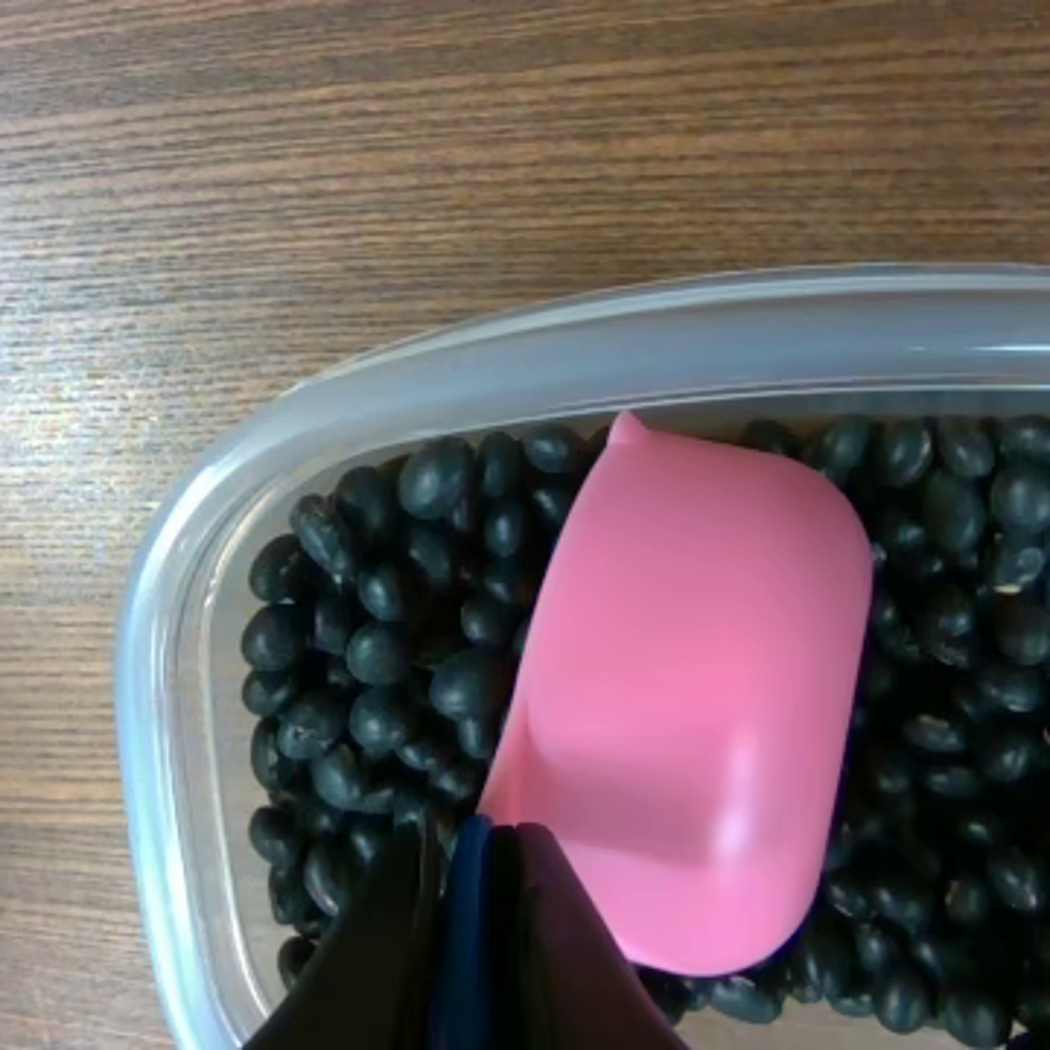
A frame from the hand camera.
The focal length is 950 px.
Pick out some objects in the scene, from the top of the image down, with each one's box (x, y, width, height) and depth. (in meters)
- pink plastic scoop: [478, 414, 394, 560]; 0.119 m
- black bean: [738, 420, 61, 38]; 0.142 m
- black bean: [478, 432, 44, 67]; 0.140 m
- black bean: [397, 438, 81, 81]; 0.139 m
- black bean: [922, 472, 64, 82]; 0.131 m
- black bean: [344, 621, 64, 64]; 0.139 m
- black bean: [277, 688, 73, 73]; 0.141 m
- black bean: [872, 962, 58, 73]; 0.137 m

